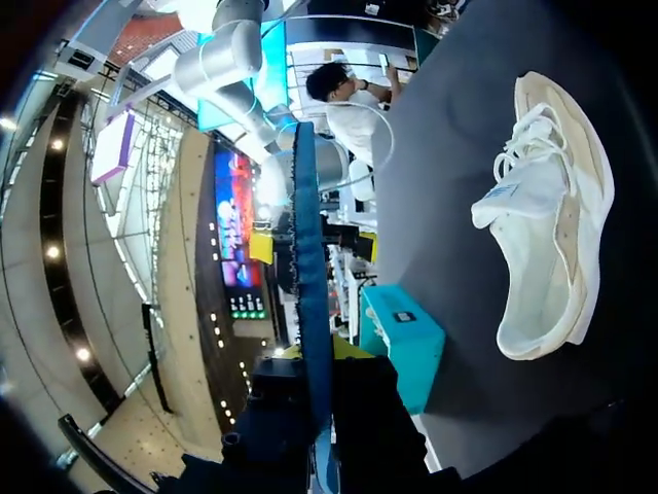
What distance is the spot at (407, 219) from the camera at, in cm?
63.3 cm
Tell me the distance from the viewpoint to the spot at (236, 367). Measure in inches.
250.1 in
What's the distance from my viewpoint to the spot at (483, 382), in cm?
25.6 cm
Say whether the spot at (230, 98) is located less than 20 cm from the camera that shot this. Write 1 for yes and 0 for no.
0
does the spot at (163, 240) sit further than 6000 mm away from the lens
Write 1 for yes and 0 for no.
0
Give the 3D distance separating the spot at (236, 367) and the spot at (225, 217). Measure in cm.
509.2 cm
